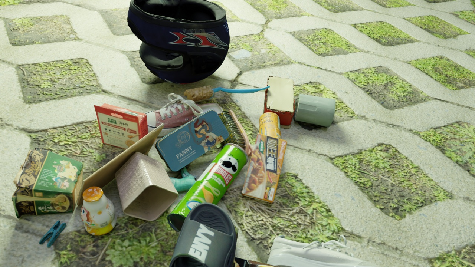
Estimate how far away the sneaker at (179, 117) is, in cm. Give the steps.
Edges: (148, 131), (218, 104)
Actual span across the view ~ 20.1 cm
Apparent span = sqrt((218 - 148)**2 + (131 - 104)**2) = 75 px
Focal length ~ 340 px
Depth = focal length * actual span / apparent span = 340 * 20.1 / 75 = 91.1 cm
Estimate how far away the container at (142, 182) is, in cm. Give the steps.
Edges: (121, 166), (165, 210)
Actual span across the view ~ 13.2 cm
Apparent span = sqrt((165 - 121)**2 + (210 - 166)**2) = 62 px
Depth = focal length * actual span / apparent span = 340 * 13.2 / 62 = 72.4 cm
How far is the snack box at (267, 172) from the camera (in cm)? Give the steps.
Edges: (272, 137), (257, 199)
Actual span across the view ~ 15.1 cm
Apparent span = sqrt((272 - 257)**2 + (199 - 137)**2) = 64 px
Depth = focal length * actual span / apparent span = 340 * 15.1 / 64 = 80.2 cm
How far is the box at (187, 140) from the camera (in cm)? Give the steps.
Edges: (162, 158), (222, 121)
Actual span across the view ~ 17.2 cm
Apparent span = sqrt((222 - 162)**2 + (158 - 121)**2) = 70 px
Depth = focal length * actual span / apparent span = 340 * 17.2 / 70 = 83.5 cm
